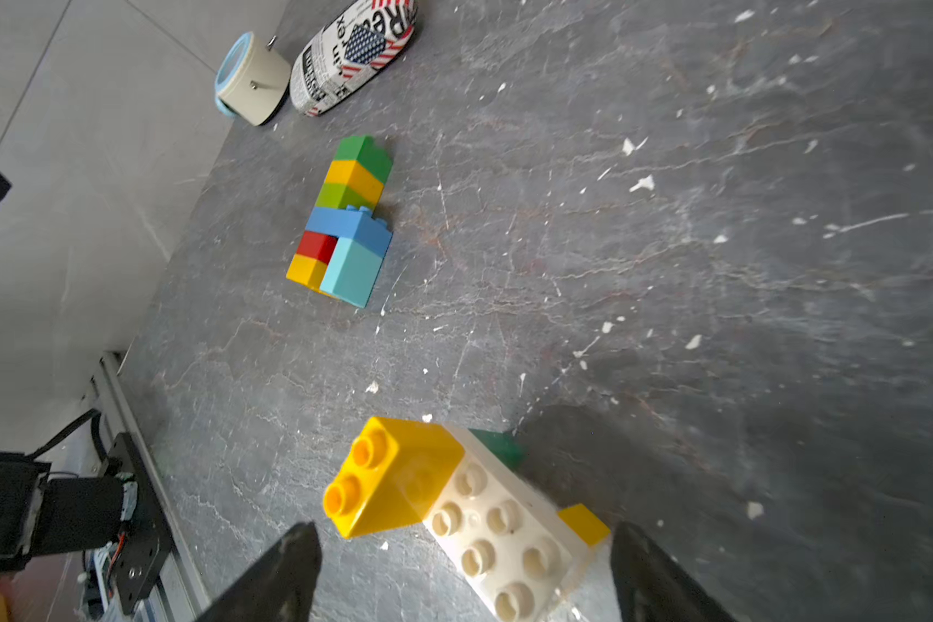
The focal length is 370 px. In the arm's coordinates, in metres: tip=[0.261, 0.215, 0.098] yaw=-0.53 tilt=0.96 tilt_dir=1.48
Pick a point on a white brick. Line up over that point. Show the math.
White brick: pixel (504, 547)
Going straight down, the gripper lands at: (516, 529)
Gap right in the image ≈ -0.004 m
Gap up in the image ≈ -0.005 m
Image right, in the arm's axes = (cos(yaw), sin(yaw)) = (cos(-0.53), sin(-0.53)) = (0.863, -0.506)
Image up, in the arm's axes = (-sin(yaw), cos(yaw)) = (0.506, 0.863)
Move = gap right * image right + gap up * image up = -0.004 * (0.863, -0.506) + (-0.005) * (0.506, 0.863) = (-0.006, -0.002) m
Goal = tip + move = (0.261, 0.215) + (-0.006, -0.002) = (0.255, 0.213) m
Length of the move = sqrt((-0.006)^2 + (-0.002)^2) = 0.006 m
Lined up to begin with (within 0.02 m)? 0.006 < 0.02, so yes
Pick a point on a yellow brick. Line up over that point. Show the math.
Yellow brick: pixel (397, 478)
Going straight down, the gripper lands at: (516, 529)
Gap right in the image ≈ -0.026 m
Gap up in the image ≈ 0.014 m
Image right, in the arm's axes = (cos(yaw), sin(yaw)) = (cos(-0.53), sin(-0.53)) = (0.863, -0.506)
Image up, in the arm's axes = (-sin(yaw), cos(yaw)) = (0.506, 0.863)
Move = gap right * image right + gap up * image up = -0.026 * (0.863, -0.506) + 0.014 * (0.506, 0.863) = (-0.015, 0.025) m
Goal = tip + move = (0.261, 0.215) + (-0.015, 0.025) = (0.246, 0.240) m
Length of the move = sqrt((-0.015)^2 + 0.025^2) = 0.029 m
Lined up to begin with (within 0.02 m)? 0.029 >= 0.02, so no
